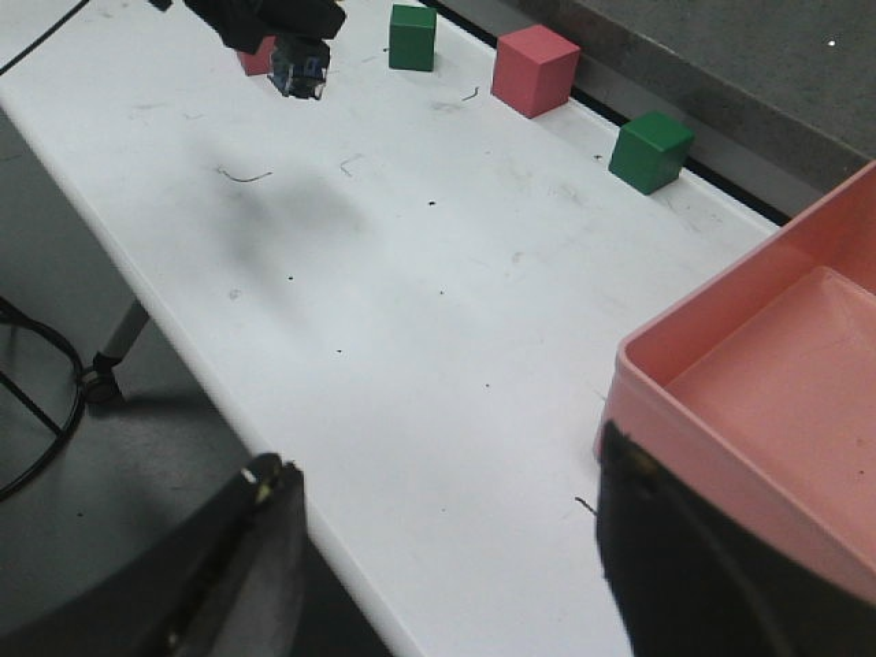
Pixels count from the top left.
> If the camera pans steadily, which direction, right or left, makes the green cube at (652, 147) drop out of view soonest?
Left.
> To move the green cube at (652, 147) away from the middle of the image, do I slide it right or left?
Right.
